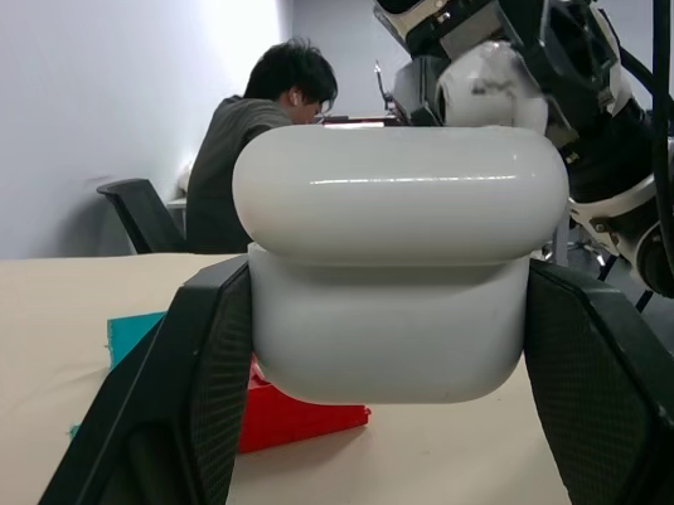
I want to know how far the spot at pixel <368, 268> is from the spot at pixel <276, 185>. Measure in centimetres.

2.1

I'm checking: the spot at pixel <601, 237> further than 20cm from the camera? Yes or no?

Yes.

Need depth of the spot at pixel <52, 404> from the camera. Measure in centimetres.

34.4

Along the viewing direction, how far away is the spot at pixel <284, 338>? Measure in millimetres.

88

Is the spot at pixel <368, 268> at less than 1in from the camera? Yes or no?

No.

